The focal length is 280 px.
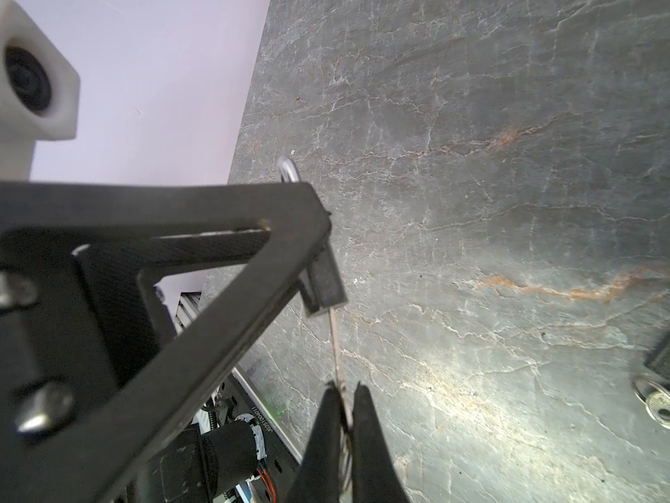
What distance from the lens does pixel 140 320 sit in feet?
0.313

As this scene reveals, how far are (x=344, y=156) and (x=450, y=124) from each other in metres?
0.118

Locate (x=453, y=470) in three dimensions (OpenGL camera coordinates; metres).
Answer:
(0.090, -0.156, -0.216)

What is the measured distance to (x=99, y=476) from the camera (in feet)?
0.159

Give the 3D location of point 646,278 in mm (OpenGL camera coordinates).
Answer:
(176, -14, -153)

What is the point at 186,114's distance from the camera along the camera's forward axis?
460 millimetres

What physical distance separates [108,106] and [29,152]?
0.396 m

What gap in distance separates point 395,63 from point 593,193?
0.672ft

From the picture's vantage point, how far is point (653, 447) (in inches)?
5.84

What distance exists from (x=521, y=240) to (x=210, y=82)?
1.653 ft

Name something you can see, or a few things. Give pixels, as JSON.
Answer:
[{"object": "key", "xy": [336, 345]}]

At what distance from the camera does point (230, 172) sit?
489mm

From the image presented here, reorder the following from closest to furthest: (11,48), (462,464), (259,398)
(11,48)
(462,464)
(259,398)

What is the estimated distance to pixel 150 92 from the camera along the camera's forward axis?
0.424 metres

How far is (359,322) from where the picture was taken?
11.17 inches

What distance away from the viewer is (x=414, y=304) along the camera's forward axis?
24.6 cm

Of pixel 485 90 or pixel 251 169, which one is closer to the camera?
pixel 485 90
